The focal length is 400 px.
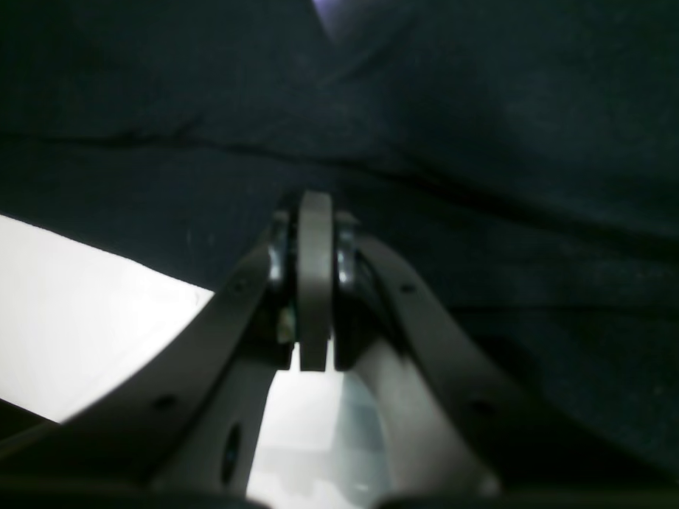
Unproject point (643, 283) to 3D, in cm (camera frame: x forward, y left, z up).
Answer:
(13.3, -9.7, -0.9)

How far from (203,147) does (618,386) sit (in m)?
0.184

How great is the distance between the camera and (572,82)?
0.139 meters

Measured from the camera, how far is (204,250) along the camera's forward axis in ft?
0.612

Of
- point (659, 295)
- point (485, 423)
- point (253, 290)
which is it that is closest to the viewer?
point (485, 423)

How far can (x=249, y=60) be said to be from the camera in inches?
6.83

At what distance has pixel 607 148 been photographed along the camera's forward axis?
136 millimetres

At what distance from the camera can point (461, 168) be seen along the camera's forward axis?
5.82 inches

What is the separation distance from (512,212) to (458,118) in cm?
3.8

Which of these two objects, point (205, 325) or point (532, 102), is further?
point (532, 102)

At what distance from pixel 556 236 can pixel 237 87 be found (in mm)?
141

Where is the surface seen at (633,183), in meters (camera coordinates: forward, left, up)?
(0.133, -0.094, 0.023)

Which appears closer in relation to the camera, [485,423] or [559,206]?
[485,423]

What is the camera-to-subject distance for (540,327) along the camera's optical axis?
141 mm

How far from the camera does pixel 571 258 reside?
0.457 feet

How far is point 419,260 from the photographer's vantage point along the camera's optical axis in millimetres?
153

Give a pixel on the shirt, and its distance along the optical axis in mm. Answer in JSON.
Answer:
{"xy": [513, 141], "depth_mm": 143}
